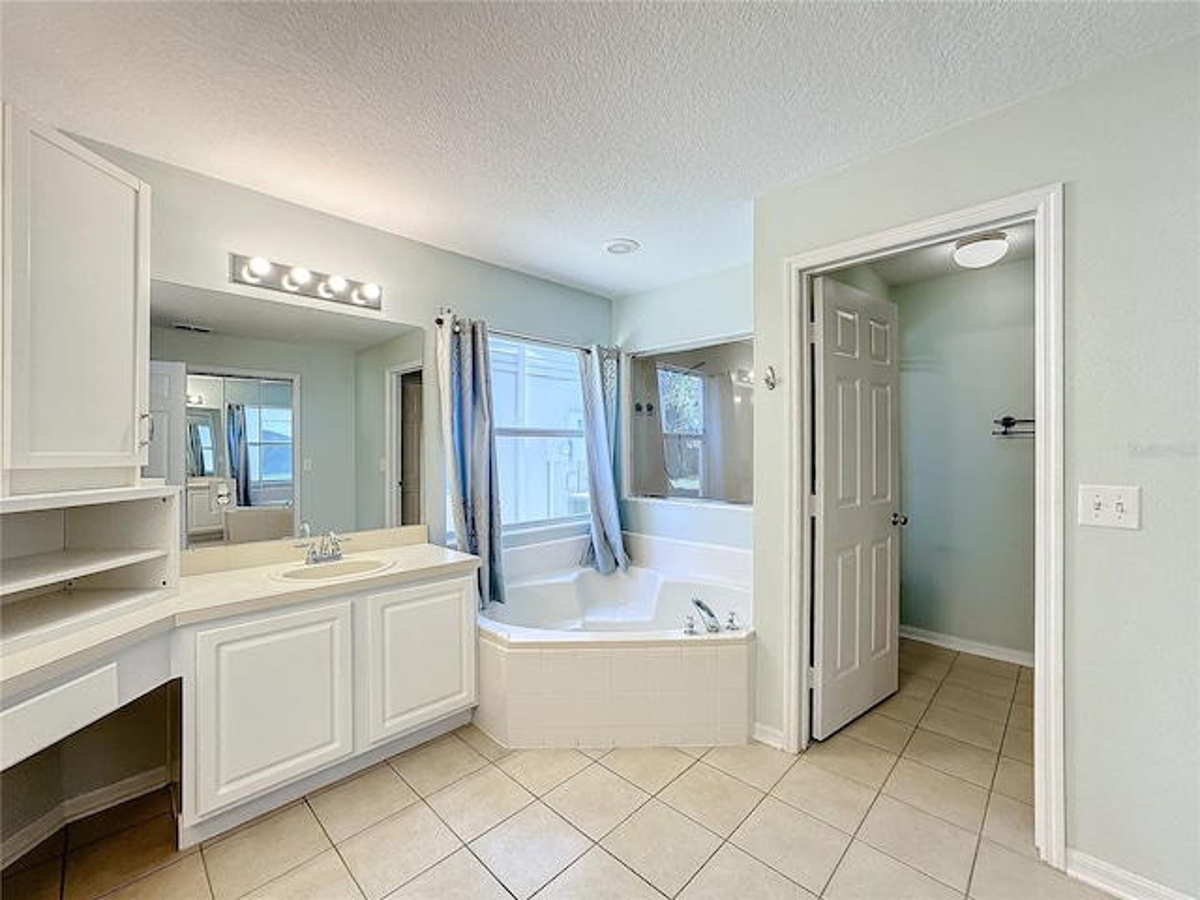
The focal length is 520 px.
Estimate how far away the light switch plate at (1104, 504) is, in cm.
147.2
